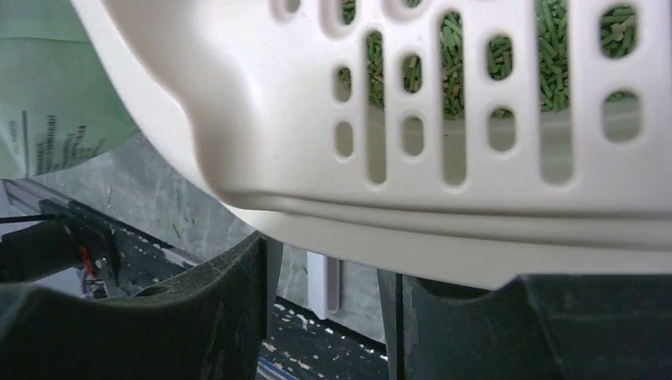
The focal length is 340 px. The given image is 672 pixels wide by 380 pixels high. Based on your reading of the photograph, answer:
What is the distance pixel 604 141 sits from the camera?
0.134 ft

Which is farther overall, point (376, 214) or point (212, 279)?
point (212, 279)

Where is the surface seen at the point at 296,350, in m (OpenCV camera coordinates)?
(-0.032, 0.114, 0.242)

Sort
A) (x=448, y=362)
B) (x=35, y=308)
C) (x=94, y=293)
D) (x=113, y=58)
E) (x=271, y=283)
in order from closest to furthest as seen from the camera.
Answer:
(x=35, y=308) → (x=448, y=362) → (x=113, y=58) → (x=271, y=283) → (x=94, y=293)

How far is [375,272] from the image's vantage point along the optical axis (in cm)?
18.4

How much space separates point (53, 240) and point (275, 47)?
0.471 metres

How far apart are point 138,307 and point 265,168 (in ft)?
0.118

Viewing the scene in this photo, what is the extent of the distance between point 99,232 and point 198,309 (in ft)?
1.297

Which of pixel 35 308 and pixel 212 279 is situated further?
pixel 212 279

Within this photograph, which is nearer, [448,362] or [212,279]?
[448,362]

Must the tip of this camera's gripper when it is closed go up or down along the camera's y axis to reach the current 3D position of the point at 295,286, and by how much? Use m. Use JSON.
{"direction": "down", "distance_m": 0.045}

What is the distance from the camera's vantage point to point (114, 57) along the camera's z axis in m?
0.075

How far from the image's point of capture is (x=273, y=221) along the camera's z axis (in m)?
0.083

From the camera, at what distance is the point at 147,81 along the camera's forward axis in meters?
0.071

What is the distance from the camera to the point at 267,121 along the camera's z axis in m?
0.070

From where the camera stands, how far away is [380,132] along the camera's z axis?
0.198 feet

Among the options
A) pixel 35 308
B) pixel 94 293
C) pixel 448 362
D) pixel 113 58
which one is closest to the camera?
pixel 35 308

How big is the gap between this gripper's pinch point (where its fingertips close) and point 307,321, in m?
0.105

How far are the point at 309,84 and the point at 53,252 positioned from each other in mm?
475

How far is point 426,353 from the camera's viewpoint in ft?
0.193

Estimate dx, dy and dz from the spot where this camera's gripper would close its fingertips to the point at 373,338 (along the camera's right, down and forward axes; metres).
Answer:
(0.024, 0.068, 0.049)

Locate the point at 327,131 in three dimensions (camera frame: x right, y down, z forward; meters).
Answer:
(-0.003, -0.010, 0.063)

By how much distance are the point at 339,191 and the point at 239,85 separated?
0.031 metres

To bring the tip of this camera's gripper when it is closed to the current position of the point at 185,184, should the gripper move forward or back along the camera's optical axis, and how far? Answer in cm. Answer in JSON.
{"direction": "forward", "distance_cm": 11.9}

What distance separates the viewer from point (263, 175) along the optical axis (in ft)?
0.236

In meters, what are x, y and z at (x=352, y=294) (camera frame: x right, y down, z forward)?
(0.006, 0.061, 0.198)
